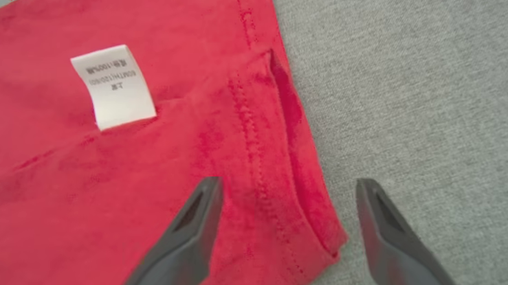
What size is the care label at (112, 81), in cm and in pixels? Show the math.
Actual size ≈ 3.3 cm
Edge pixels: (99, 50), (129, 122)
Size in pixels = √((129 − 99)² + (122 − 50)²) = 78 px
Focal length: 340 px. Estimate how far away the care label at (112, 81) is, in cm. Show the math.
Distance from the camera = focal length × actual size / size in pixels = 340 × 3.3 / 78 = 14.4 cm
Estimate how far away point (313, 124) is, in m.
0.145
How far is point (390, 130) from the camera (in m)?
0.135
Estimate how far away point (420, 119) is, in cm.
13.3
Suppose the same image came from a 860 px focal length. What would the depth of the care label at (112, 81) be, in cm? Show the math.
Distance from the camera = focal length × actual size / size in pixels = 860 × 3.3 / 78 = 36.4 cm
